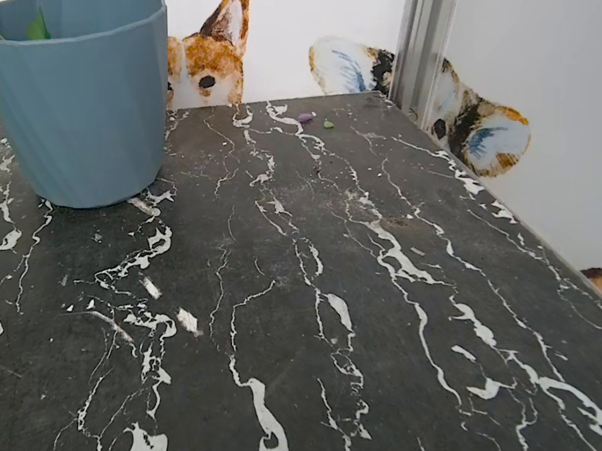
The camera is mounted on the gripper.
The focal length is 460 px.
(1) Guess how far the blue pot @ <71, 107> is from the lens. Answer in a sentence.
Solution: By my estimate, the blue pot @ <71, 107> is 10.4 in from the camera.
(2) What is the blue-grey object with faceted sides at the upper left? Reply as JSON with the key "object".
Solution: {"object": "plant pot"}
(3) How far does the camera sit from point <272, 282>? Answer in a sentence.
Solution: From the viewpoint of this photo, point <272, 282> is 11.2 in away.
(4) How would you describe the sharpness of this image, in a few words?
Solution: Slightly soft and grainy
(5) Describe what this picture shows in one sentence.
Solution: A blue-grey plant pot stands on a black marble-patterned surface with white veins, in front of white walls decorated with painted animals.
